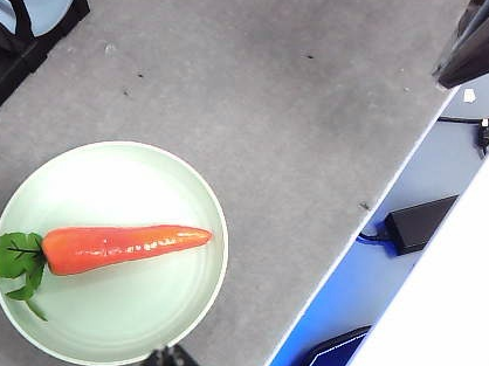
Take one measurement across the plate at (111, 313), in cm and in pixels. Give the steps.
Real size ≈ 20.1 cm
Opposite edges: (111, 142), (111, 365)
Size in the image = 365 − 142 = 223 px
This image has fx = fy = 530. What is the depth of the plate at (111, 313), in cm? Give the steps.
Depth = focal length × real size ÷ size in the image = 530 × 20.1 ÷ 223 = 47.8 cm
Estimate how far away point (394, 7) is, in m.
0.525
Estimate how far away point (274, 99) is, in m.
0.504
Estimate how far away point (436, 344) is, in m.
0.373
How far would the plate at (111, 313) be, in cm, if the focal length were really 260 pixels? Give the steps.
Depth = focal length × real size ÷ size in the image = 260 × 20.1 ÷ 223 = 23.4 cm
